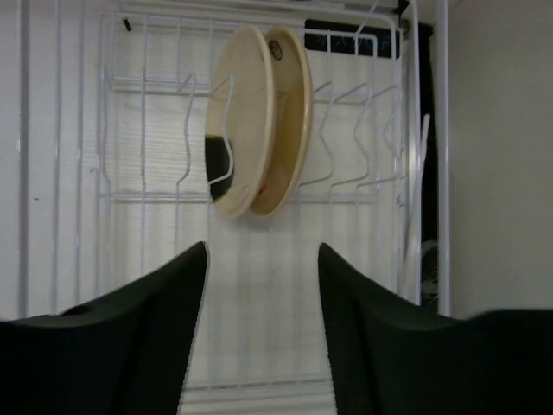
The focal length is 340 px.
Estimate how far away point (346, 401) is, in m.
0.094
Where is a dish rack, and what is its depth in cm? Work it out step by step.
Position in the image: (114, 199)
Edge pixels: (19, 207), (419, 207)
Size in pixels = 419 - 19 = 400 px
Actual size ≈ 41.5 cm
Depth = focal length * actual size / size in pixels = 340 * 41.5 / 400 = 35.3 cm
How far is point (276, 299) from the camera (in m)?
0.359
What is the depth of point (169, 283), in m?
0.099
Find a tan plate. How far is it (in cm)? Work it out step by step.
Position in the image: (290, 64)
Edge pixels: (277, 210), (292, 31)
Size in pixels = sqrt((292 - 277)^2 + (210 - 31)^2) = 180 px
Actual size ≈ 12.3 cm
Depth = focal length * actual size / size in pixels = 340 * 12.3 / 180 = 23.2 cm
